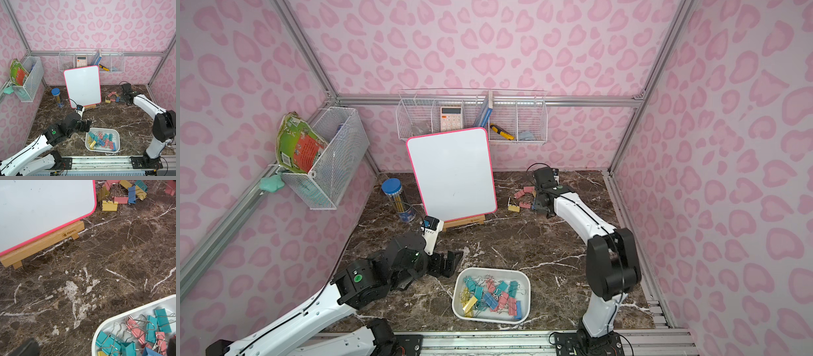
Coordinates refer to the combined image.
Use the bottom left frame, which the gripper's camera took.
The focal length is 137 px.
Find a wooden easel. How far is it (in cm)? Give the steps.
Location: (42, 245)
Endpoints: (3, 264), (84, 227)
Size in the image = √((84 − 3)² + (264 − 227)²) = 89 px
Physical size ≈ 18.6 cm
Depth = focal length × physical size / size in the image = 137 × 18.6 / 89 = 28.6 cm
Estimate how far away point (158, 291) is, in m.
0.366
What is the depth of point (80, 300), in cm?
31.9
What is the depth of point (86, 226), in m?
0.400
